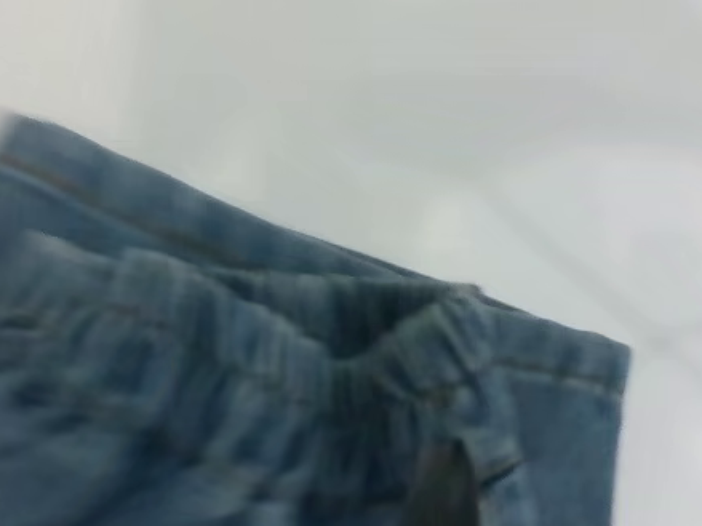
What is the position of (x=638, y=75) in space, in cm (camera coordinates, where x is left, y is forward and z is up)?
(-8.9, 30.3, 5.8)

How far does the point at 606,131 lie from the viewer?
0.29 m

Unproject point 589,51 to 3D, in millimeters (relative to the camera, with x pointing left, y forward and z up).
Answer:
(-73, 301, 65)

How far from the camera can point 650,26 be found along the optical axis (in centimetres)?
31.2

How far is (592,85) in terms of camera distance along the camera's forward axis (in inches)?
11.67

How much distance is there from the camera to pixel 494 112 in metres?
0.28

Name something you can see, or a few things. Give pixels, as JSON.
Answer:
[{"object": "waistband", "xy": [341, 360]}]

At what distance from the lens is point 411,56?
285 millimetres

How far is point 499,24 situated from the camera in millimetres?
297

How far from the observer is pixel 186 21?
273 mm

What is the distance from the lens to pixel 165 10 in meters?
0.27
